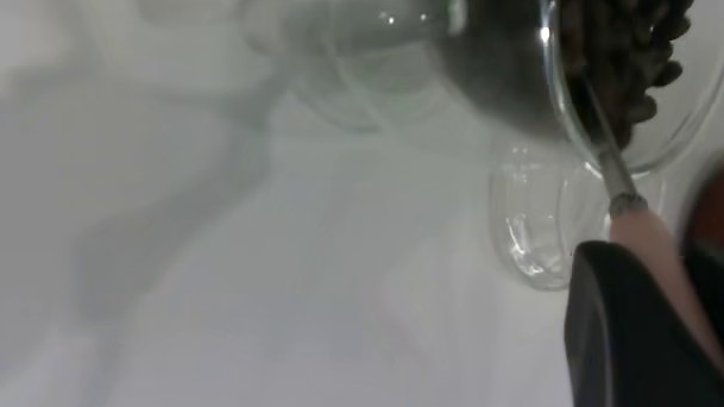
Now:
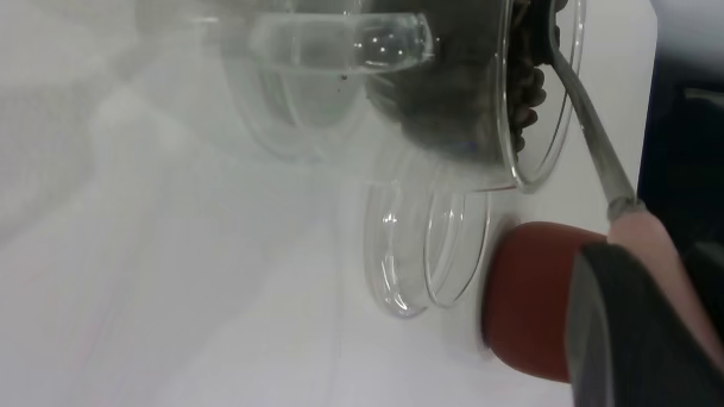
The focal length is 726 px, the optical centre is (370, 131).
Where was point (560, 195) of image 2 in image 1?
out of view
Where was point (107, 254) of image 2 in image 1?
[132, 264]
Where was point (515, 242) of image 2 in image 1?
[723, 183]
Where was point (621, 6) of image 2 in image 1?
out of view
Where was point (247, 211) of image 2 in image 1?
[316, 195]
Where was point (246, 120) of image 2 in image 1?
[302, 98]
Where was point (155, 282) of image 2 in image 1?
[199, 285]
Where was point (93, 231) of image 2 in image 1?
[109, 244]
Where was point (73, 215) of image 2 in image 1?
[79, 232]
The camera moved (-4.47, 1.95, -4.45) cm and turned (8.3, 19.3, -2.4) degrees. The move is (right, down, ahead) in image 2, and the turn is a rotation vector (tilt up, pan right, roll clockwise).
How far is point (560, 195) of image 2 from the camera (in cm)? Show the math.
In image 1: out of view, so can't triangulate
Depth by eye: about 59.7 cm
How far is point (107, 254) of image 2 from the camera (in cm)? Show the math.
In image 1: (132, 264)
Lens distortion: small
Without the rotation = (132, 264) rotated by (-8.3, -19.3, 2.4) degrees = (-215, 398)
Parallax in x = -215 - 107 = -322 px
Pixels from centre = -215 - 370 = -585 px
Depth = (focal length * move right - pixels from centre * move ahead) / parallax = (726 * (-4.47) - (-585) * (-4.45)) / (-322) = (-3245.22 - 2603.25) / (-322) = -5848.47 / (-322) = 18.2 cm
